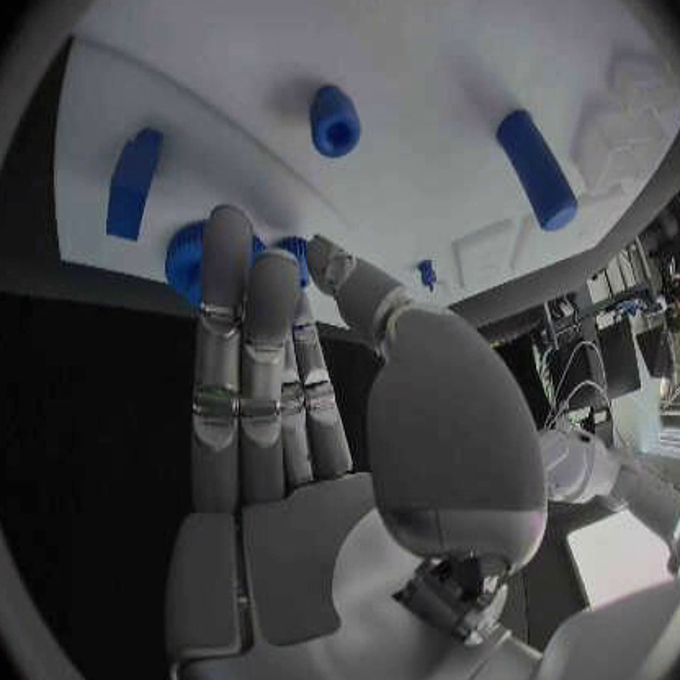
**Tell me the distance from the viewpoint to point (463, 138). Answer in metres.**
0.065 metres.

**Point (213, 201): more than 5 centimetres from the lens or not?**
Yes.

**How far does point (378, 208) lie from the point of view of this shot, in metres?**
0.103 metres.

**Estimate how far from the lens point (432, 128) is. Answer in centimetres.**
6.2 centimetres.

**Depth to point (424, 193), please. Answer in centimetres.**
9.8 centimetres.

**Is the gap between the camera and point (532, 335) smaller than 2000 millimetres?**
Yes.

